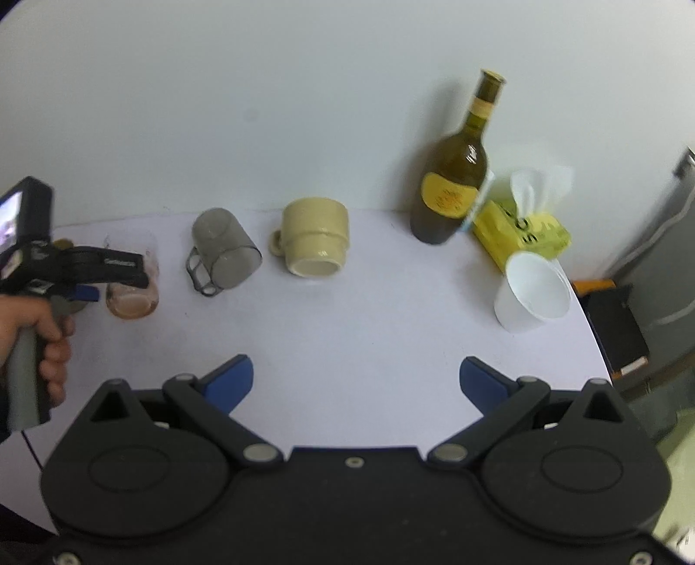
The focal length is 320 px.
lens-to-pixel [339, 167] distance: 42.9 cm
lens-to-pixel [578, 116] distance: 35.5 cm
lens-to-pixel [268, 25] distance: 25.9 cm
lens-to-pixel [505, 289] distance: 38.3 cm
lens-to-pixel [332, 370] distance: 34.7 cm
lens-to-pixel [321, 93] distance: 33.7 cm
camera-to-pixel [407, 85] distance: 33.2 cm
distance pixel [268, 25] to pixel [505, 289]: 42.9 cm
